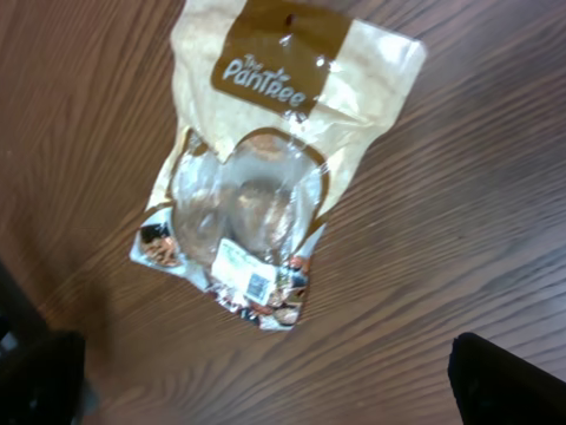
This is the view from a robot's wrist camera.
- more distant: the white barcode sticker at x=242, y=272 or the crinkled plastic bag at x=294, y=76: the white barcode sticker
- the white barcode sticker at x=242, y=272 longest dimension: 4.8 cm
